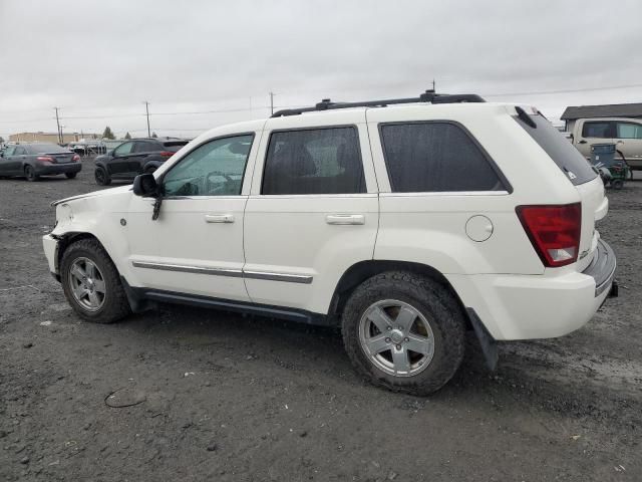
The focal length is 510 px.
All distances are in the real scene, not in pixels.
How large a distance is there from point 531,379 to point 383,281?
130cm

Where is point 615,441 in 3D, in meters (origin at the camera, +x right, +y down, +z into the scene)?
(1.63, 1.11, 2.84)

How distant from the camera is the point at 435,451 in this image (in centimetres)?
280

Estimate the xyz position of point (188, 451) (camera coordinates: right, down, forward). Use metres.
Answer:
(-0.73, 1.16, 2.84)

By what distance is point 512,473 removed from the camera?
261cm

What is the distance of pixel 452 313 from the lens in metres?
3.16

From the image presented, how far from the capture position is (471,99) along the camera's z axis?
3.44 m

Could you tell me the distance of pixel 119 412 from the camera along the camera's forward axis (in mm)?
3240

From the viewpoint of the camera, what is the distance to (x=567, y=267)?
2928 mm

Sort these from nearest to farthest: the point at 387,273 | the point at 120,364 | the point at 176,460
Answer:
the point at 176,460
the point at 387,273
the point at 120,364

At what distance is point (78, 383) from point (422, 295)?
248 centimetres

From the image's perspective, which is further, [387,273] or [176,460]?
[387,273]

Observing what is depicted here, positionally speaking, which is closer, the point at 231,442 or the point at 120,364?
the point at 231,442

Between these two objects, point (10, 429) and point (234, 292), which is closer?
point (10, 429)

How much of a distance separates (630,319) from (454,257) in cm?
257

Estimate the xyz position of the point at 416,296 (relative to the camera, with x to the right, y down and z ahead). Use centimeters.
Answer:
(59, 35, 319)

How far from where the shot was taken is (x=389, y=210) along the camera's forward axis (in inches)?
128

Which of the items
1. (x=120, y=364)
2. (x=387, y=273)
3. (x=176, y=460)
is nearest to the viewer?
(x=176, y=460)

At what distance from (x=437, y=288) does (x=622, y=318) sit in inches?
96.7

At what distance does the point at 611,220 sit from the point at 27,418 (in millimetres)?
10043

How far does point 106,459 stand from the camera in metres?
2.78

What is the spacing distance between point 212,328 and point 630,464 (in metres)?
3.28

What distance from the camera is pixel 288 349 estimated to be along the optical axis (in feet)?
13.7
